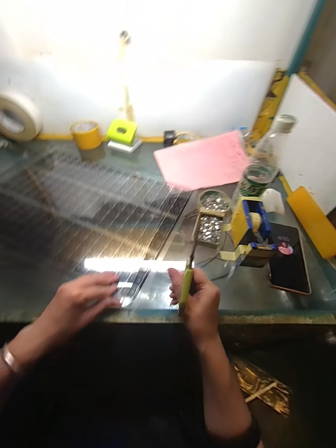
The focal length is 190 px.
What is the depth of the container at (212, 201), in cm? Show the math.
Opposite edges: (198, 201), (230, 201)
Actual size across the view ≈ 8.5 cm
Size in the image = 230 − 198 = 32 px
Depth = focal length × actual size / size in the image = 190 × 8.5 / 32 = 50.5 cm
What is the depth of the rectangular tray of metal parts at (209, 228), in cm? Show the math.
Opposite edges: (211, 215), (204, 245)
Actual size across the view ≈ 7.3 cm
Size in the image = √((211 − 204)² + (245 − 215)²) = 31 px
Depth = focal length × actual size / size in the image = 190 × 7.3 / 31 = 44.7 cm
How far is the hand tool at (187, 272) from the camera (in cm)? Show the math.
Opposite edges: (199, 215), (180, 316)
Actual size across the view ≈ 15.6 cm
Size in the image = √((199 − 180)² + (316 − 215)²) = 103 px
Depth = focal length × actual size / size in the image = 190 × 15.6 / 103 = 28.8 cm
